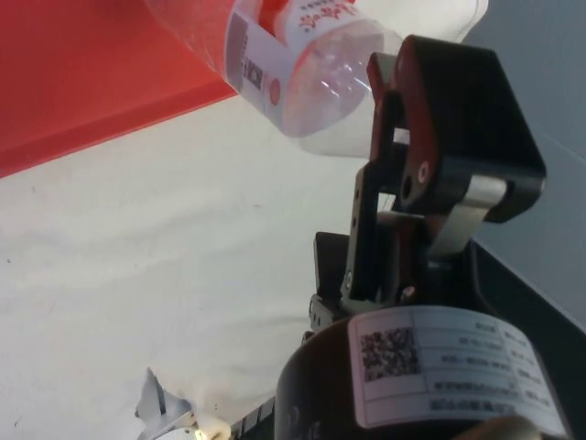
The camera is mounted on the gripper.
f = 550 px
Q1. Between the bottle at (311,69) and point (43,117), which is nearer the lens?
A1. bottle at (311,69)

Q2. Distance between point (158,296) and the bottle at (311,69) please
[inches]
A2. 16.2

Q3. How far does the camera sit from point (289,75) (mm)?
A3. 248

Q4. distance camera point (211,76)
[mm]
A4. 436

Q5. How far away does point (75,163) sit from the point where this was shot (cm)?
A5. 41.0

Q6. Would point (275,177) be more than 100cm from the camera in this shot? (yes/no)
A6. no

